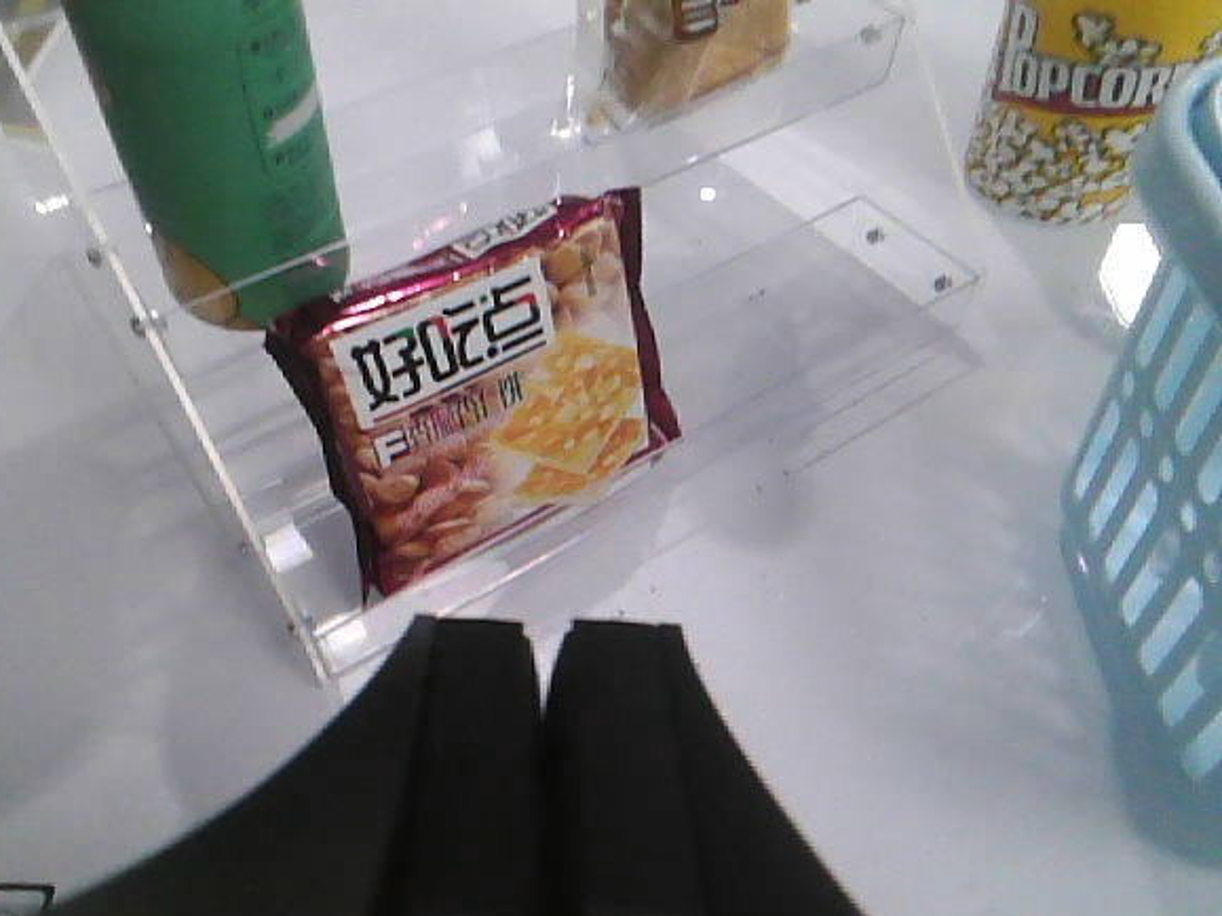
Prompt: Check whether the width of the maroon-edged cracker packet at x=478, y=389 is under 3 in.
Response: No

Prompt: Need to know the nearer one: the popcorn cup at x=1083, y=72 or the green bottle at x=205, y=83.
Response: green bottle

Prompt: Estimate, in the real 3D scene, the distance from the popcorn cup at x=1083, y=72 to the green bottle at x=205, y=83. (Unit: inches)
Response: 15.9

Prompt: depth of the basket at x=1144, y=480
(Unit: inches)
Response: 13.9

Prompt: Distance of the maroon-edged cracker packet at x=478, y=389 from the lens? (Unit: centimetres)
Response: 36.3

